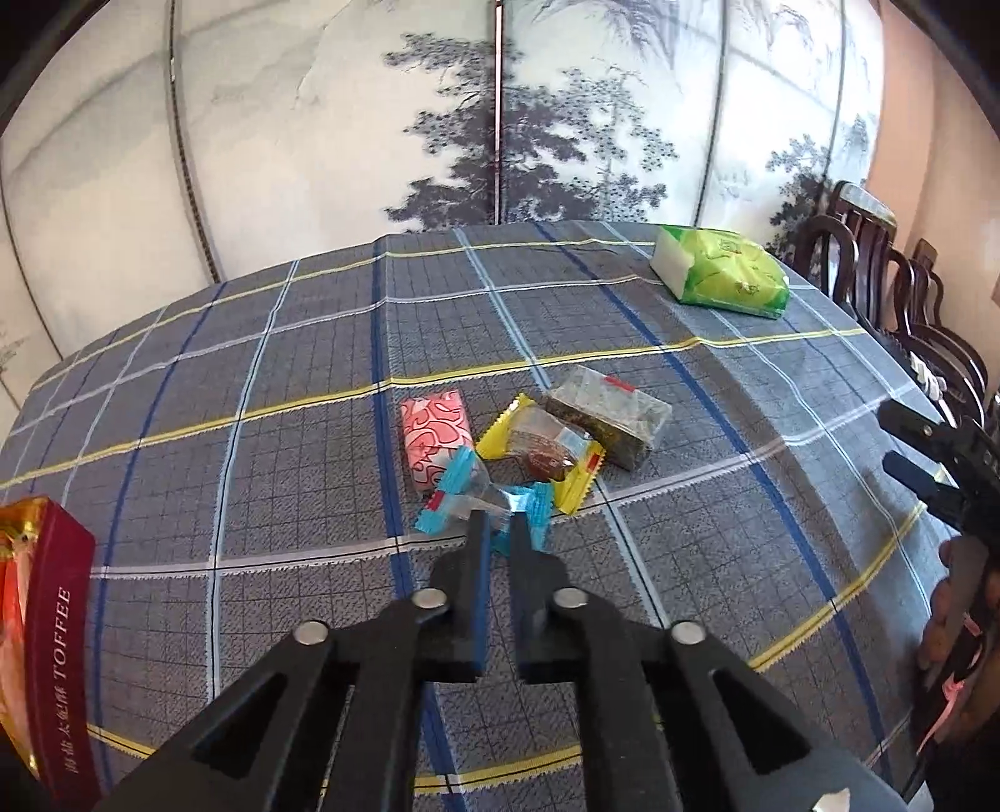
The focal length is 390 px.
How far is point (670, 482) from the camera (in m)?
0.19
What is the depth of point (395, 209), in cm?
52.4
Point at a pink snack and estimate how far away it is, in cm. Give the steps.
Location: (435, 431)
Endpoints: (403, 448), (471, 435)
Apparent size = √((471 - 403)² + (448 - 435)²) = 69 px
Real size ≈ 3.4 cm
Distance from the camera = focal length × real size / apparent size = 390 × 3.4 / 69 = 19.2 cm
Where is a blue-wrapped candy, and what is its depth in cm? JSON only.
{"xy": [485, 497], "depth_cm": 16.2}
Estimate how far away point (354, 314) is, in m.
0.30
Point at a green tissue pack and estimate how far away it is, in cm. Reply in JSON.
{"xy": [719, 272], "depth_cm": 29.4}
